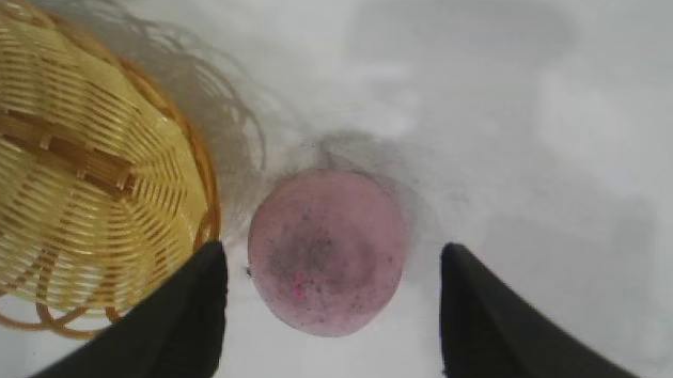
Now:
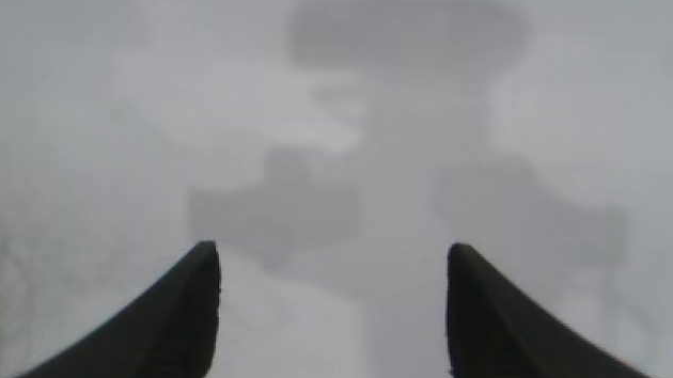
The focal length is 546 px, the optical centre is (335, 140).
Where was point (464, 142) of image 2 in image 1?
out of view
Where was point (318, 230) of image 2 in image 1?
[561, 194]
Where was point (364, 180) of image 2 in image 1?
[627, 162]
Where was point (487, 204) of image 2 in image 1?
out of view
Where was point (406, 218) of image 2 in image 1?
[655, 211]
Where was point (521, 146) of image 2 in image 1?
out of view
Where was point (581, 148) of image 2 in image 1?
out of view
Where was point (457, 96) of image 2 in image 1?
out of view
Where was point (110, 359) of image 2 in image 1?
on the gripper
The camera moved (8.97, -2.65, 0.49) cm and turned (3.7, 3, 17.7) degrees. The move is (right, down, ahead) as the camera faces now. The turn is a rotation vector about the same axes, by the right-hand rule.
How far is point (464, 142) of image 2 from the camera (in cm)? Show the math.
Match in image 1: out of view, so can't triangulate
Estimated depth ≈ 21.1 cm
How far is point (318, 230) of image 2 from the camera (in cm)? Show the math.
Match in image 1: (561, 194)
Lens distortion: small
Without the rotation = (561, 194) rotated by (-3.7, -3, -17.7) degrees = (540, 162)
Shift in x = 540 - 318 = 222 px
Pixels from centre = 540 - 335 = 205 px
Depth = (focal length * move right - pixels from centre * move ahead) / shift = (546 * 8.97 - 205 * 0.49) / 222 = (4897.62 - 100.45) / 222 = 4797.17 / 222 = 21.6 cm
